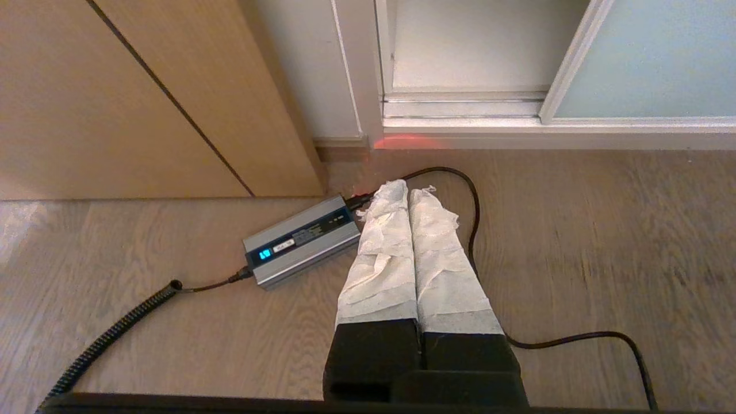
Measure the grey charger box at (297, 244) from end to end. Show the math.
Actual size ~ 22.8 cm
Endpoints: (249, 268), (353, 217)
Size in the image = sqrt((353 - 249)**2 + (268 - 217)**2) = 116 px
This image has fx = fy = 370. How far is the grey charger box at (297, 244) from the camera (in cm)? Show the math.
Depth = focal length * actual size / size in the image = 370 * 22.8 / 116 = 72.7 cm
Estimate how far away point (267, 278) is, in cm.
72.2
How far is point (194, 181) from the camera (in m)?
0.781
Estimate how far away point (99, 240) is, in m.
0.865
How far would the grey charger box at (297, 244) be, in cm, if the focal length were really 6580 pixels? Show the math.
Depth = focal length * actual size / size in the image = 6580 * 22.8 / 116 = 1293.3 cm
